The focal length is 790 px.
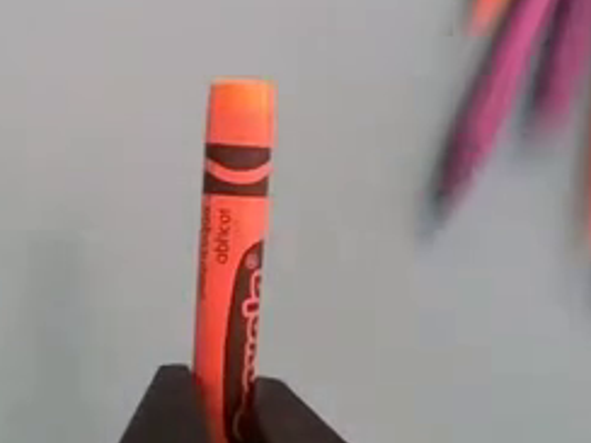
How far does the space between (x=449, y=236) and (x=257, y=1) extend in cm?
7.4

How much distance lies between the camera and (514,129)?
0.707ft

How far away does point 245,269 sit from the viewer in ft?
0.32

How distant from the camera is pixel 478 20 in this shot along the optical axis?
21.0 cm

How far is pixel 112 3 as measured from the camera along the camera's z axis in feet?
0.54

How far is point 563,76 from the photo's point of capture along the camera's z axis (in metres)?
0.22

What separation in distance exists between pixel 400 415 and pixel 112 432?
0.239 ft

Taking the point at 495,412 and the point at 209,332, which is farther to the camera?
the point at 495,412

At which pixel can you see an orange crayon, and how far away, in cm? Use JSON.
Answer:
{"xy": [228, 243], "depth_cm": 9.6}

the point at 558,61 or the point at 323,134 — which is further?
the point at 558,61

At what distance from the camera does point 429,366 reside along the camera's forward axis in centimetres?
19.9

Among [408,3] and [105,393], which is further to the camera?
[408,3]

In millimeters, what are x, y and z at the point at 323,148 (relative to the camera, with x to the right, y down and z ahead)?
(5, -16, 187)

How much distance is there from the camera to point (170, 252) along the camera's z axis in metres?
0.17

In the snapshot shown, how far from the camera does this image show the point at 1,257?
0.15 metres

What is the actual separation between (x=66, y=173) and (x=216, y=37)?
4.6 centimetres

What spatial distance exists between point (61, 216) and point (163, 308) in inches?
1.15

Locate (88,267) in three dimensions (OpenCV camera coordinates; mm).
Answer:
(-43, 9, 157)
